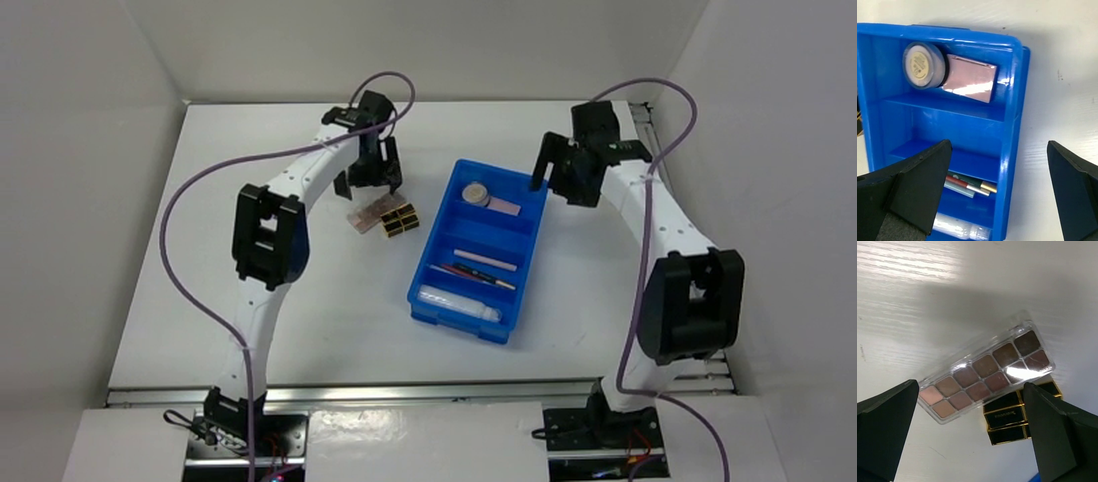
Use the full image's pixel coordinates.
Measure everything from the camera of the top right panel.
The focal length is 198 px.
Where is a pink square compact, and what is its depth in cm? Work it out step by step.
Location: (969, 78)
Edges: (963, 95), (973, 60)
Span in pixels = √((973 − 963)² + (95 − 60)²) = 36 px
Physical span ≈ 5.0 cm
Distance from the camera = focal length × physical span ÷ span in pixels = 198 × 5.0 ÷ 36 = 27.5 cm
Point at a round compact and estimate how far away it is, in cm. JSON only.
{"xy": [923, 64], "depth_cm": 25.5}
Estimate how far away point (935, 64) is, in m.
0.250
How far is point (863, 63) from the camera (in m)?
0.234
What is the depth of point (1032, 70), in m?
0.260
